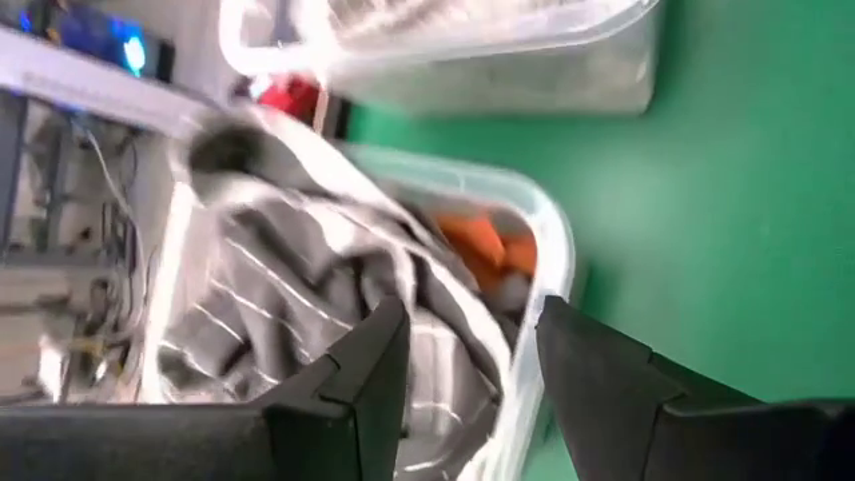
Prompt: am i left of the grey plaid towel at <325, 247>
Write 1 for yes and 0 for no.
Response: 0

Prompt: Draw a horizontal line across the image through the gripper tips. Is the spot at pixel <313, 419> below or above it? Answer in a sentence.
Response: In the image, the spot at pixel <313, 419> is below the gripper tips.

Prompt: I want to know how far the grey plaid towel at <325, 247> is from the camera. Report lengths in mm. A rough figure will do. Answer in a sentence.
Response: Seen from the camera, the grey plaid towel at <325, 247> lies at a depth of 220 millimetres.

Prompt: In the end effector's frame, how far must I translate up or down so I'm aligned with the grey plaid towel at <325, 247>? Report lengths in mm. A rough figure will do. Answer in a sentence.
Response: For the arm to point straight at the grey plaid towel at <325, 247>, its up/down shift in the gripper frame is 21 millimetres down.

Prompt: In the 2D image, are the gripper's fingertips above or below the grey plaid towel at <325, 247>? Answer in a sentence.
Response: The gripper's fingertips appear below the grey plaid towel at <325, 247> in the 2D image.

